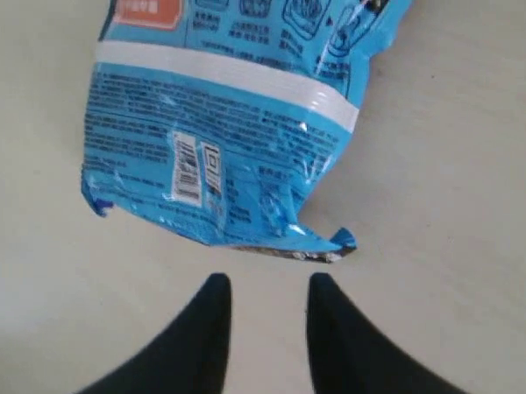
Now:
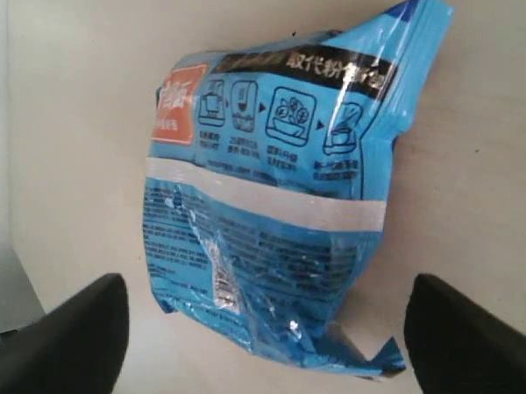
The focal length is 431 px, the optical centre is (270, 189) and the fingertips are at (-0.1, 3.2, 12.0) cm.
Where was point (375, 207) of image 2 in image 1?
[352, 111]
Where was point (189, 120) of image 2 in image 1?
[178, 1]
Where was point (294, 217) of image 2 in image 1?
[300, 100]
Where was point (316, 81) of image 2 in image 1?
out of view
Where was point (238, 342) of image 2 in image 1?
[192, 237]
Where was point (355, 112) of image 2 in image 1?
[353, 21]
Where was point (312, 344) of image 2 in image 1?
[295, 216]
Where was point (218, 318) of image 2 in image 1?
[174, 212]
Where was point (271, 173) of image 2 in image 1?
[280, 58]
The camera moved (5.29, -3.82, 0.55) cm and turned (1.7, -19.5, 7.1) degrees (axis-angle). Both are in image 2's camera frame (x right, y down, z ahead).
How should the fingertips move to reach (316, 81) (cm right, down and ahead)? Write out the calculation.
Same point in image 1: out of view, so can't triangulate
Depth ~ 13.0 cm
Right of the camera = (x - centre x) * depth / focal length = (316 - 270) * 13.0 / 431 = 1.4 cm
Down from the camera = (y - centre y) * depth / focal length = (81 - 189) * 13.0 / 431 = -3.3 cm
Offset = (right, down, depth) - fingertips = (1.4, -3.3, 13.0) - (-0.1, 3.2, 12.0) = (1.5, -6.5, 1.0) cm
Is that point where the fingertips would close? no
